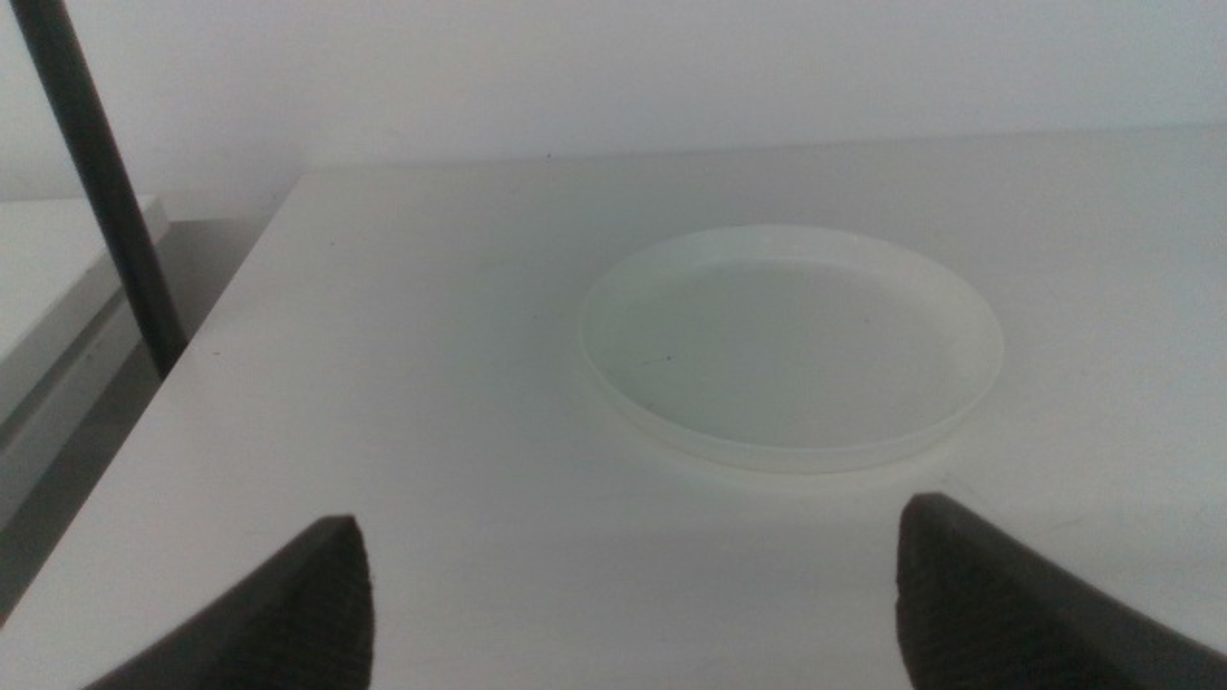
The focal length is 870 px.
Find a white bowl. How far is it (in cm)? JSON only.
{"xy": [794, 345], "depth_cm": 40.7}
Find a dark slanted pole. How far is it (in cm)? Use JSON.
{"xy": [106, 183], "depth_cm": 40.5}
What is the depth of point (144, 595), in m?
0.299
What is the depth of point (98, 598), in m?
0.298
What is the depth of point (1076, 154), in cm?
59.2
